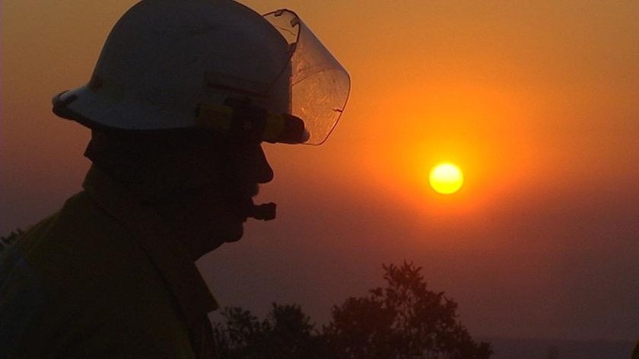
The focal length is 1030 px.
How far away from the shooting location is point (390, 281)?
13.4 meters

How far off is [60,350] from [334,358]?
10.2 metres

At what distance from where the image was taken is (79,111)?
11.5ft

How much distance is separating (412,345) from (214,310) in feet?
32.0

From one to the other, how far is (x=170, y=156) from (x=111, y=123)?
23cm

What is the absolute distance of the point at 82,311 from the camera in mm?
2664

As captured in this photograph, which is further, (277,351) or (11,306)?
(277,351)

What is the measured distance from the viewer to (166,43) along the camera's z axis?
3.45 metres

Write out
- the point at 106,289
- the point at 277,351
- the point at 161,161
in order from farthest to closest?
1. the point at 277,351
2. the point at 161,161
3. the point at 106,289

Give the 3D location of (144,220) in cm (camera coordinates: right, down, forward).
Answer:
(-52, 12, 305)

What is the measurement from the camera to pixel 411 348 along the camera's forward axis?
41.2 ft

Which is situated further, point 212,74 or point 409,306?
point 409,306

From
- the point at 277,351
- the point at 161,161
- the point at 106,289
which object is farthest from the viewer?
the point at 277,351

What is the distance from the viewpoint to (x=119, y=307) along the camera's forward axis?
2691 millimetres

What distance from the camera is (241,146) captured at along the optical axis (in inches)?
133

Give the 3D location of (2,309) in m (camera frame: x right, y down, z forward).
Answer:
(-0.84, 0.34, 2.72)

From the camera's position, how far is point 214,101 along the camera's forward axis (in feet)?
11.1

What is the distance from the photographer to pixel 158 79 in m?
3.44

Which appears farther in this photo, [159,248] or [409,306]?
[409,306]

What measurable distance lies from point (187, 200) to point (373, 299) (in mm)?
10307

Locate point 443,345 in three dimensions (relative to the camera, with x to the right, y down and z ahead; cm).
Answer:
(157, 209, 1296)

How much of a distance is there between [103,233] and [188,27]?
0.91 meters

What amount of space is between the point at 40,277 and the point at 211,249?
0.72 meters
